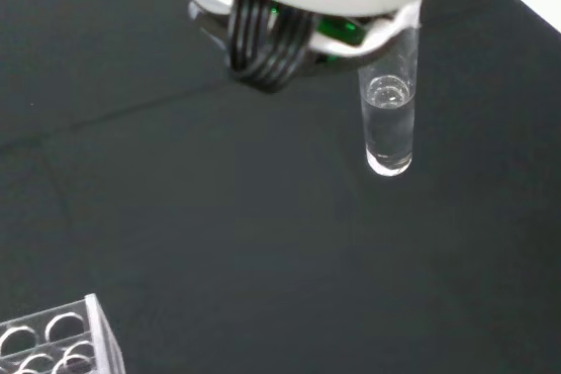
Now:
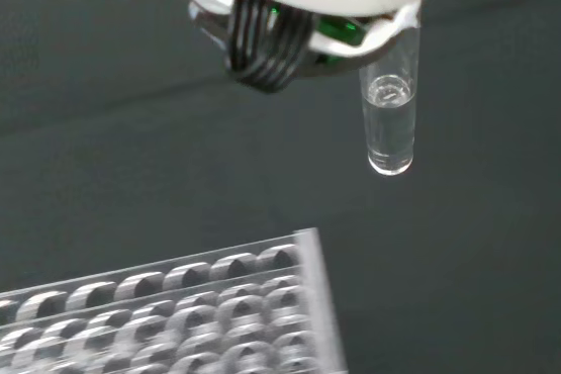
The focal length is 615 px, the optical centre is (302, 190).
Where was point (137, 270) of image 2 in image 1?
out of view
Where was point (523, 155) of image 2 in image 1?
[343, 194]
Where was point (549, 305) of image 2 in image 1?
[362, 337]
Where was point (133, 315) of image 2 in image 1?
out of view
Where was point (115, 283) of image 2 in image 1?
out of view
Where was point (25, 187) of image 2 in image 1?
out of view
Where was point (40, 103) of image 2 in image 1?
out of view
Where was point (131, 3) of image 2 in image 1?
out of view
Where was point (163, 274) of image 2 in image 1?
out of view
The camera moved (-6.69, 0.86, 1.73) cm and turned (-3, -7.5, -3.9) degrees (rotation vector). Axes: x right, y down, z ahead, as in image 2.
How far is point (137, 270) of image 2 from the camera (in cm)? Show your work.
Match in image 1: out of view, so can't triangulate
Depth by eye ≈ 39.8 cm
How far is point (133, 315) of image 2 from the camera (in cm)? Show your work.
Match in image 1: out of view, so can't triangulate
Depth by eye ≈ 37.9 cm
